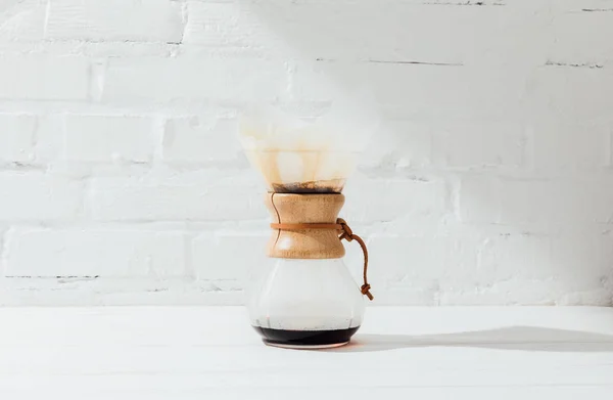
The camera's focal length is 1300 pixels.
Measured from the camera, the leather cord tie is 1.49 m away.
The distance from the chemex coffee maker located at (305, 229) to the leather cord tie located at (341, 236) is 0.06 m.
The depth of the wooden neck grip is 1.44 m.
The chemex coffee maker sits 1.44 m from the camera.
